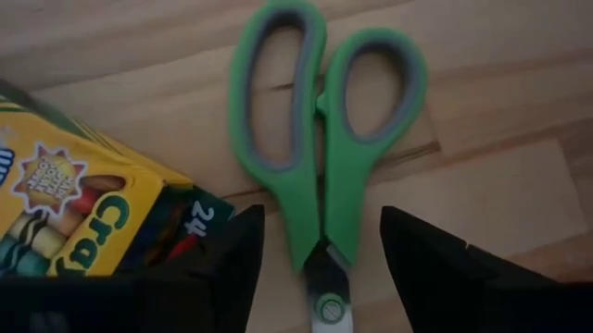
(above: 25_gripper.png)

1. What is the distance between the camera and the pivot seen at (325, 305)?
4.3 inches.
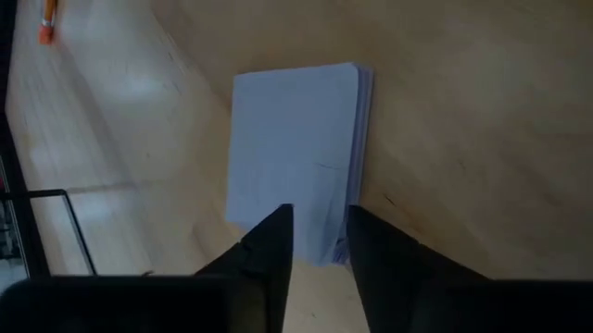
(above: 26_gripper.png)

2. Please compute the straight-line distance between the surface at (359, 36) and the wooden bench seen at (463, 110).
1.9 inches.
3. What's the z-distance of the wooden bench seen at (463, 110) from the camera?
3.8 inches.
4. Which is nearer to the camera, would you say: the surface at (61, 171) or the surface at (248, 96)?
The surface at (248, 96).
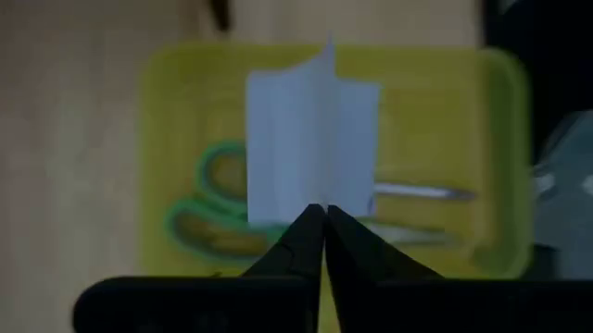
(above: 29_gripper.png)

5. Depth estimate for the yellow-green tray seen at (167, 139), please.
7.6 inches.
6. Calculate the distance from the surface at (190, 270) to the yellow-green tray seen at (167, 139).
3.3 inches.
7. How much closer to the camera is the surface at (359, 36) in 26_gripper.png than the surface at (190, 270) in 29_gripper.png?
2.8 inches.
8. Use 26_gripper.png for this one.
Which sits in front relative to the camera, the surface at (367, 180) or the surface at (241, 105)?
The surface at (367, 180).
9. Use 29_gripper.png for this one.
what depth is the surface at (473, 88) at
8.2 inches.
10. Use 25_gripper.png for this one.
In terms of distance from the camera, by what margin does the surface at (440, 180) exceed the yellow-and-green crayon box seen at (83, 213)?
1.3 inches.
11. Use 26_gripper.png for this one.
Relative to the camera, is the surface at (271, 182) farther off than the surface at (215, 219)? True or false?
False.
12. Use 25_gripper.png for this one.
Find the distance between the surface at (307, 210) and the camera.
4.1 inches.
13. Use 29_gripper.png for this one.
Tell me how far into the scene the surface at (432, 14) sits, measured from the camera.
8.2 inches.
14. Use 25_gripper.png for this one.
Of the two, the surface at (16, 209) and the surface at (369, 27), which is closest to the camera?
The surface at (16, 209).
